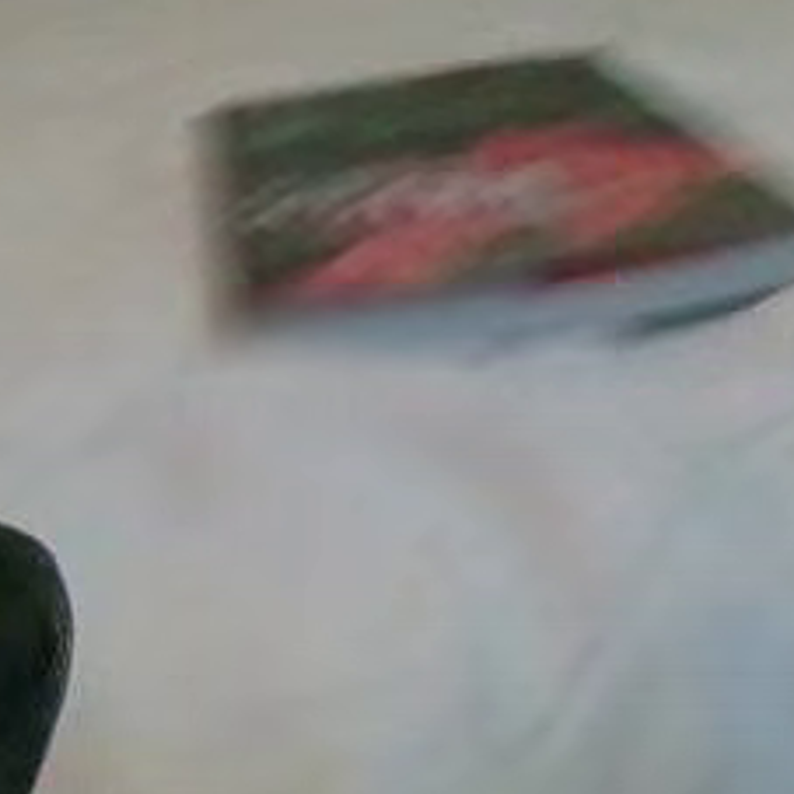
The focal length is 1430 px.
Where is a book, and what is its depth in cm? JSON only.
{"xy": [512, 197], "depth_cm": 38.4}
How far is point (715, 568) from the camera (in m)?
0.25
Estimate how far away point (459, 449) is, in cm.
28.4
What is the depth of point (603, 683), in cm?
23.0
